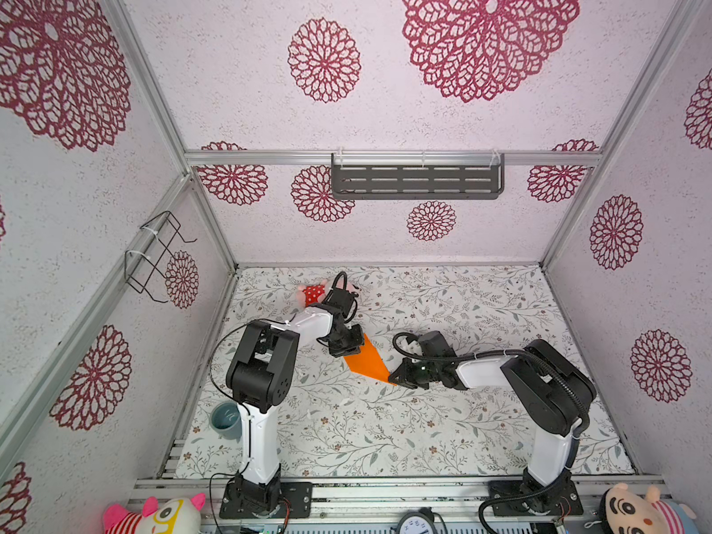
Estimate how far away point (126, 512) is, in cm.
69.3
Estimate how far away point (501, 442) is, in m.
0.840
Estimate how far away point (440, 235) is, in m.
1.198
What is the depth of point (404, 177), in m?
0.960
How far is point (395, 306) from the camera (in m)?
1.124
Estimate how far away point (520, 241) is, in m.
1.220
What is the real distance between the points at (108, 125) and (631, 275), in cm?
129.4
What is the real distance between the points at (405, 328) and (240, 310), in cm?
54.8
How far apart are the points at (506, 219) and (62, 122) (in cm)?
115.3
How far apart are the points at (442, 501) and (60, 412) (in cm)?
78.5
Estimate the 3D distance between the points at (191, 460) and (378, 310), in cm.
65.5
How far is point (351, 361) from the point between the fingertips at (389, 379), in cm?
12.5
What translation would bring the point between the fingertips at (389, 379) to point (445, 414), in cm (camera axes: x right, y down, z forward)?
14.5, 8.0, -5.8
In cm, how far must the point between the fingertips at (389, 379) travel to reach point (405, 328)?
18.7
